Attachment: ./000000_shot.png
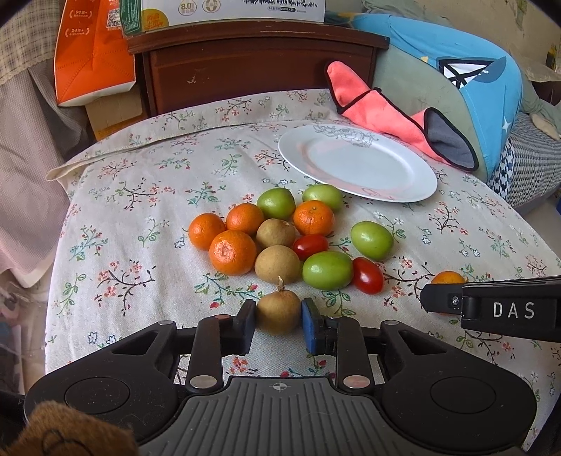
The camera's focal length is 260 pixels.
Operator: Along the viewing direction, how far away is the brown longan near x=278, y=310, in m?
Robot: 0.147
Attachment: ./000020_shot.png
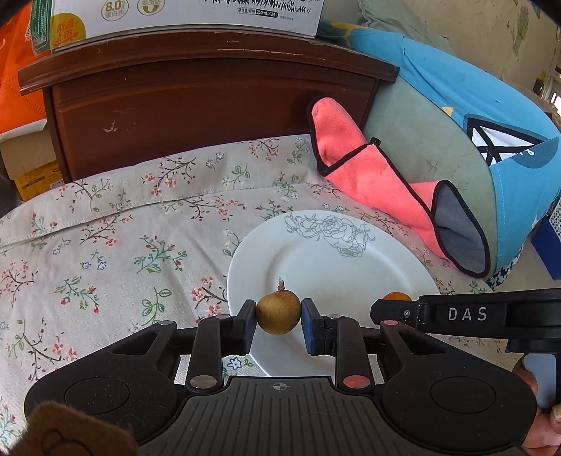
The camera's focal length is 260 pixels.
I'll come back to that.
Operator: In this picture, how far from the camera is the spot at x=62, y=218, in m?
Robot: 0.202
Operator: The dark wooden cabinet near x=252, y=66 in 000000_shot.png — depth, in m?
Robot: 0.369
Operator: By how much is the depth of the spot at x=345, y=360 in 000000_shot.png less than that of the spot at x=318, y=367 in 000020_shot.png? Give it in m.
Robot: 0.092
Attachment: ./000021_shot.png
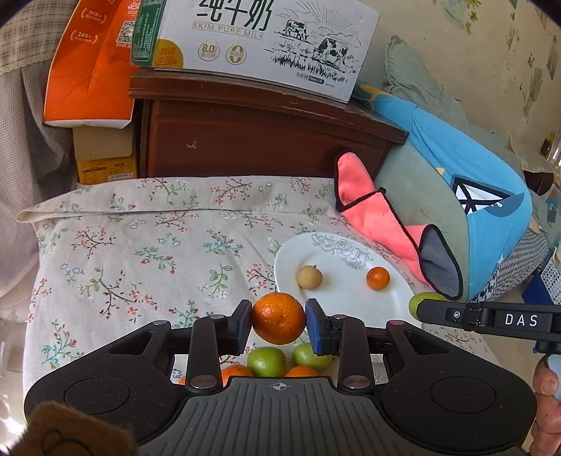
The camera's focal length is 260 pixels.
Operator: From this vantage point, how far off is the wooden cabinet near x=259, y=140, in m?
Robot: 0.373
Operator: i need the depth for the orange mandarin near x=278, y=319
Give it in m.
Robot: 0.134
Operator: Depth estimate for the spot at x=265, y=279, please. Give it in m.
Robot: 0.293
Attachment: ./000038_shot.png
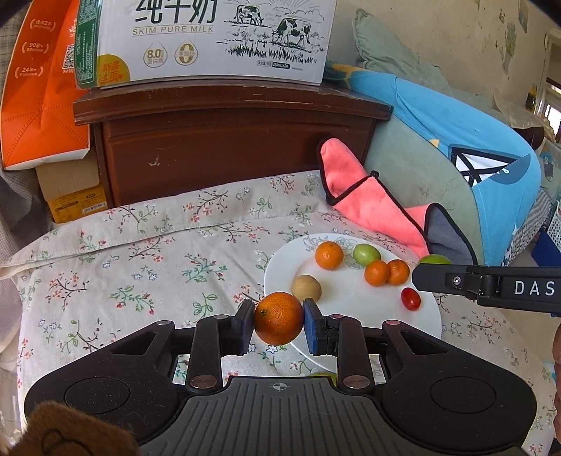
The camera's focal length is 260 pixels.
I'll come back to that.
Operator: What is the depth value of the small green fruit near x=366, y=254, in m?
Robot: 0.303
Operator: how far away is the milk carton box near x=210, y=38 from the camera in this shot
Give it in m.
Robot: 0.258
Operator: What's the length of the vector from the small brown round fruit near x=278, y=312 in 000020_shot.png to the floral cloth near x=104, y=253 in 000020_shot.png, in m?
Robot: 0.176
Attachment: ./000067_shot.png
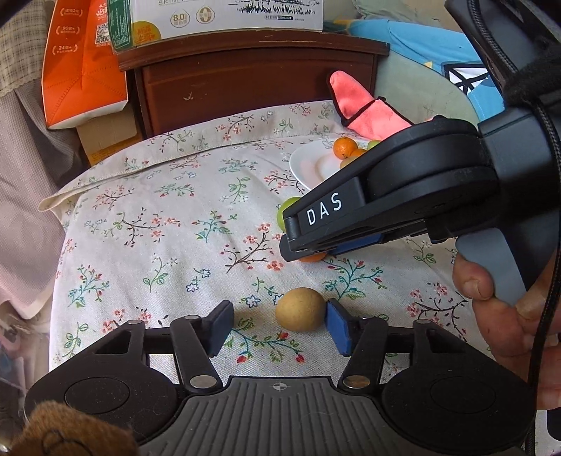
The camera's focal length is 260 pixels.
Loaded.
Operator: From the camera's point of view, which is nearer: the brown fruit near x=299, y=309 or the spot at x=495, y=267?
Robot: spot at x=495, y=267
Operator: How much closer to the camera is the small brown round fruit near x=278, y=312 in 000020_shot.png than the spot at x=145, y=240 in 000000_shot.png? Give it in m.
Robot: 0.072
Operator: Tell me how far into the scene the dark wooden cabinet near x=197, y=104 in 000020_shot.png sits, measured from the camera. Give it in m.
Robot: 0.249
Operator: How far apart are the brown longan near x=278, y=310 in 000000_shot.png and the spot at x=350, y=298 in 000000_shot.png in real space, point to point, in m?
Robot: 0.060
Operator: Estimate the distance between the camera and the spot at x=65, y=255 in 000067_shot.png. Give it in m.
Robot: 0.206
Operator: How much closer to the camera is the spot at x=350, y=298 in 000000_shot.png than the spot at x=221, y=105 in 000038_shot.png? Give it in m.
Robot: 0.096
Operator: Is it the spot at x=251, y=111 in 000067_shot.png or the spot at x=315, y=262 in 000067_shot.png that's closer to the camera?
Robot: spot at x=315, y=262 in 000067_shot.png
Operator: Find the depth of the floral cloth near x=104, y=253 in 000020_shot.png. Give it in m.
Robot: 0.203
